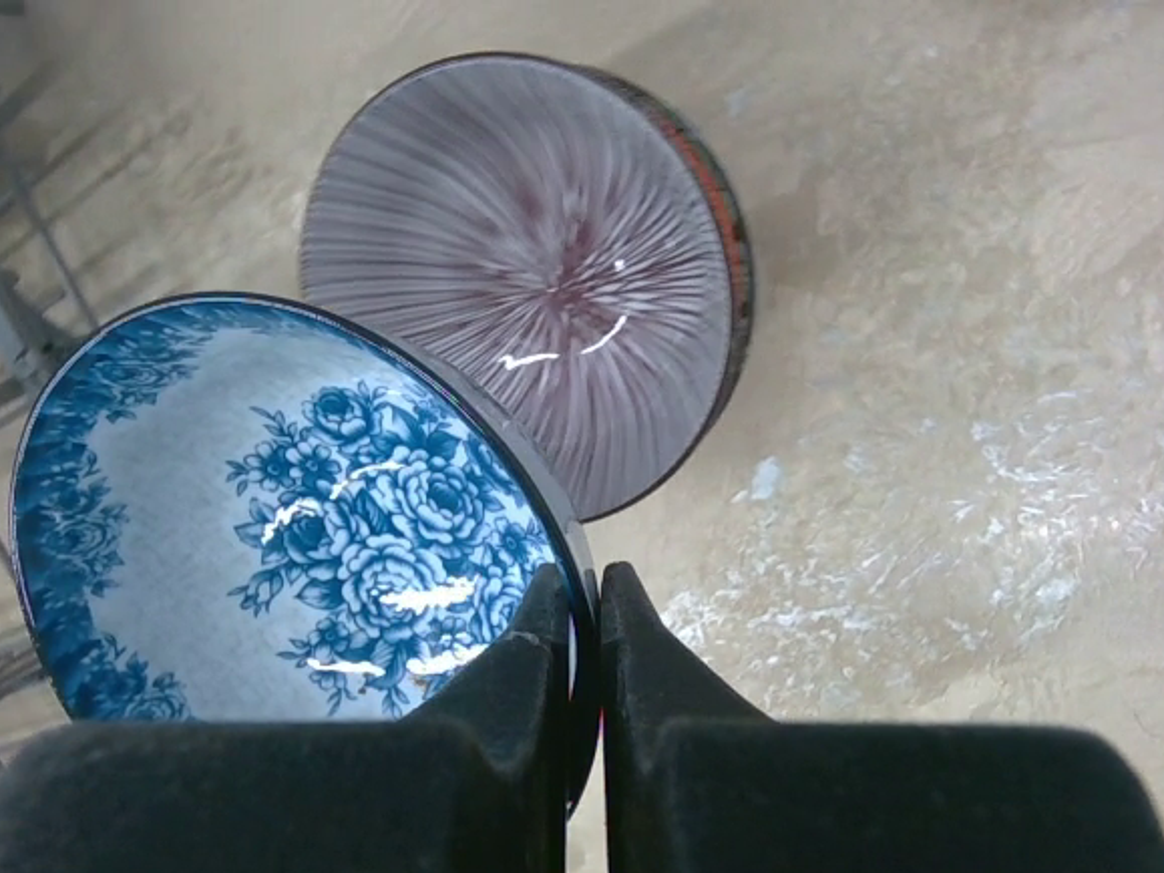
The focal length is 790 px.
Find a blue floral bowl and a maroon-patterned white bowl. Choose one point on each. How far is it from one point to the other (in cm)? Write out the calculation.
Blue floral bowl: pixel (278, 521), depth ≈ 17.1 cm
Maroon-patterned white bowl: pixel (519, 216), depth ≈ 22.2 cm
Gap across the image ≈ 9.7 cm
Depth gap = 22.2 − 17.1 = 5.1 cm
Total distance = √(gap across the image² + depth gap²) = √(9.7² + 5.1²) = 11.0 cm
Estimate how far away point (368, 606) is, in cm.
17.4
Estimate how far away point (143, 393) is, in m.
0.146
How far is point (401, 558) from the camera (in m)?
0.170
